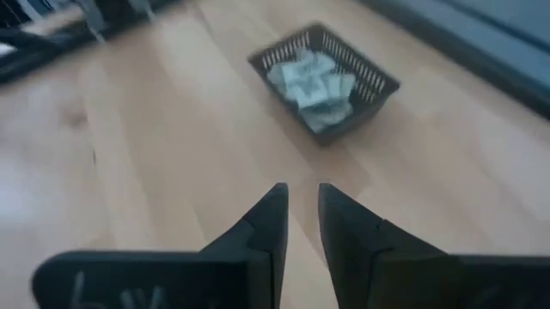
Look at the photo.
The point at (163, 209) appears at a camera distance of 325 mm.
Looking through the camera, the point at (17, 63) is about 503 mm away.
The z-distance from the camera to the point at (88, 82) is 469 mm.
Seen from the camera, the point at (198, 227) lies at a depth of 307 mm.
